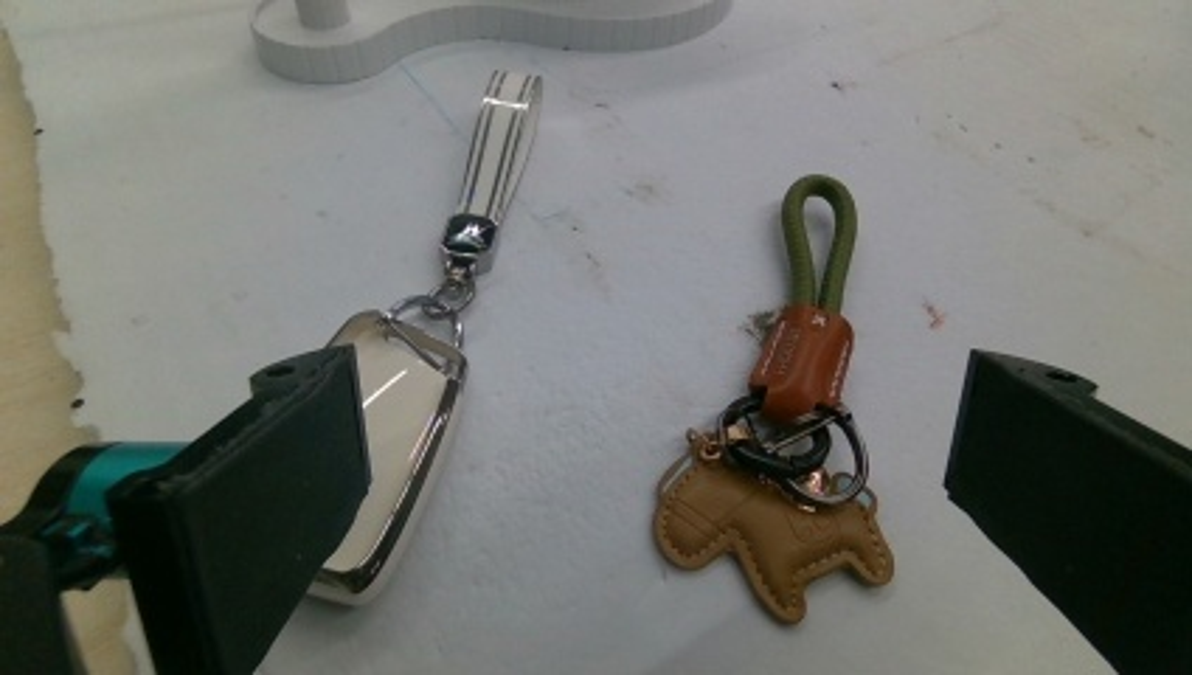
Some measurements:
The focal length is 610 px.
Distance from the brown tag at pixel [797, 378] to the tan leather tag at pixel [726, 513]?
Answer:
1.6 inches
